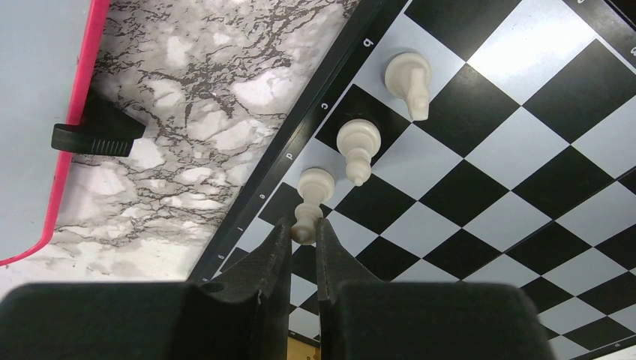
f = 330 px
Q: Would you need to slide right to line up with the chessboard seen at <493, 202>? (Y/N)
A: Y.
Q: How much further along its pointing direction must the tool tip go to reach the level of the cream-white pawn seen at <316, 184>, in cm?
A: Roughly 2.1 centimeters.
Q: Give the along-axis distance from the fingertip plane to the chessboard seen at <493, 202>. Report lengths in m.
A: Roughly 0.016 meters.
